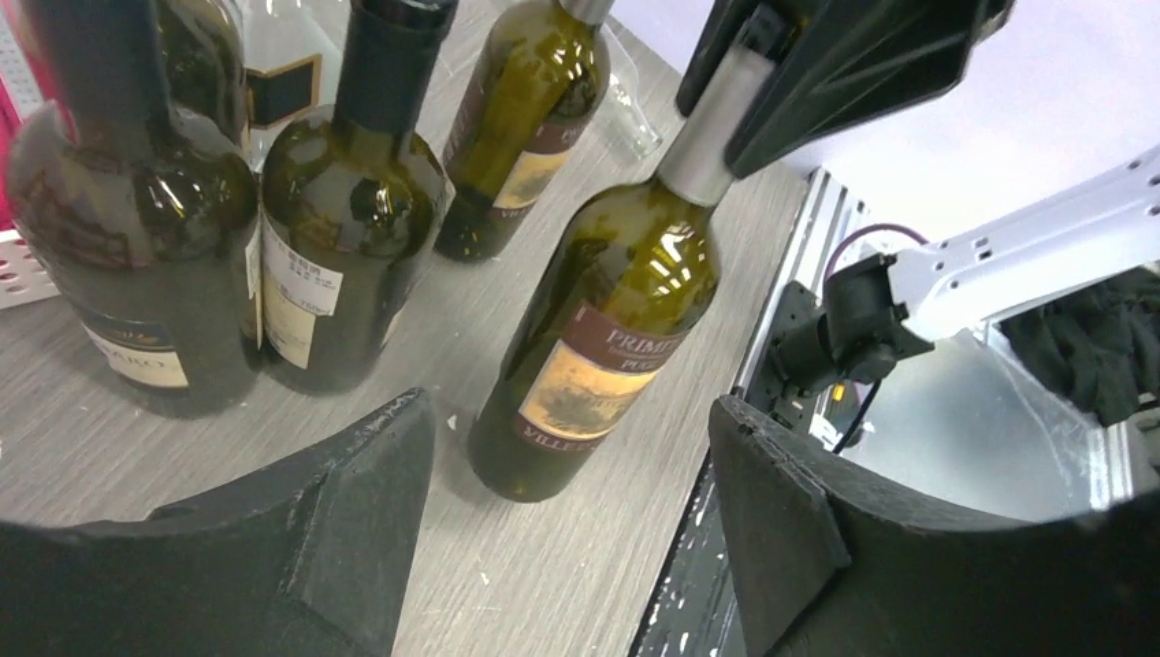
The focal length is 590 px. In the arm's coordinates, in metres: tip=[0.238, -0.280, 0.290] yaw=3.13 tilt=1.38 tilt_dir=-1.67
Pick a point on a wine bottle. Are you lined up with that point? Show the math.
Wine bottle: at (130, 178)
Spot straight below the gripper: (398, 549)
Error right in the image ~ -0.128 m
Error up in the image ~ 0.075 m
Image right, in the arm's axes = (cos(yaw), sin(yaw)) = (cos(3.13), sin(3.13)) = (-1.000, 0.012)
Image up, in the arm's axes = (-sin(yaw), cos(yaw)) = (-0.012, -1.000)
Move = error right * image right + error up * image up = -0.128 * (-1.000, 0.012) + 0.075 * (-0.012, -1.000) = (0.127, -0.077) m
Goal = tip + move = (0.238, -0.280) + (0.127, -0.077) = (0.365, -0.357) m
Length of the move = sqrt(0.127**2 + (-0.077)**2) = 0.149 m
Lined up (within 0.02 m)? 0.149 >= 0.02, so no
